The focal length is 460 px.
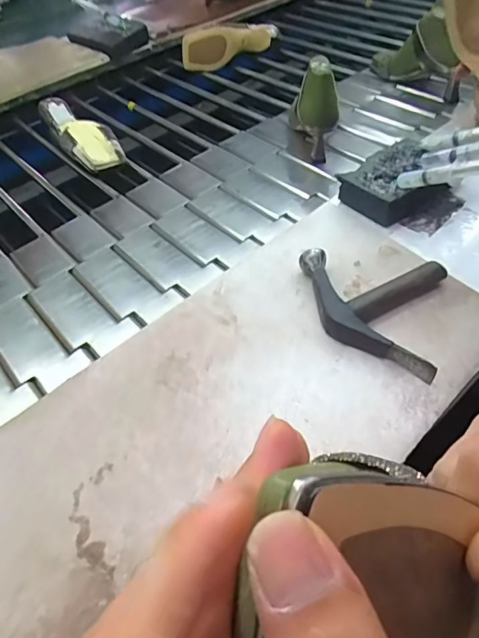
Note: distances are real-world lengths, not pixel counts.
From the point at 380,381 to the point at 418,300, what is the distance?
102 millimetres

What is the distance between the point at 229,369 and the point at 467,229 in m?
0.310

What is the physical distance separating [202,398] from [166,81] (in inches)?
33.68

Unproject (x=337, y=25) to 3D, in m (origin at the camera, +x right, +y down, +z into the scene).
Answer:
(0.252, -0.756, 1.171)

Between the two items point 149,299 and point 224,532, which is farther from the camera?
point 149,299

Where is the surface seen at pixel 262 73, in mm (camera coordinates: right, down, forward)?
(49, -522, 969)

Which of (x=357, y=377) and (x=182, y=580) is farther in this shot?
(x=357, y=377)

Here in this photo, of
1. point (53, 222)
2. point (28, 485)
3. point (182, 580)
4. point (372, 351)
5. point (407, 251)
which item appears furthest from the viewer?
point (53, 222)

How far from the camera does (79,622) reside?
0.285 metres

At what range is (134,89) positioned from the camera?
3.182 ft

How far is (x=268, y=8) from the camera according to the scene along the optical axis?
4.193 feet

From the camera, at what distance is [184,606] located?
3.67 inches

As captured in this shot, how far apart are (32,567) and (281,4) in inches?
56.07

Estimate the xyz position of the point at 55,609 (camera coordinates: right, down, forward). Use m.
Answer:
(-0.118, 0.186, 0.292)

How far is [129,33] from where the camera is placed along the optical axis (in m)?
1.015

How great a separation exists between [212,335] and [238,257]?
0.176 metres

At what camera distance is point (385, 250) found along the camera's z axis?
48.8cm

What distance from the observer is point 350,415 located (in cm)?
36.6

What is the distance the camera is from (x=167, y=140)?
0.842 metres

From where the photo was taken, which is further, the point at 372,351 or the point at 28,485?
the point at 372,351

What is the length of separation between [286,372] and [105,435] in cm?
16.0

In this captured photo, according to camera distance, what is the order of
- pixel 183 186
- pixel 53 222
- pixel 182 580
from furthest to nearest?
pixel 53 222, pixel 183 186, pixel 182 580

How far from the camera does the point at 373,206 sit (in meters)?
0.509
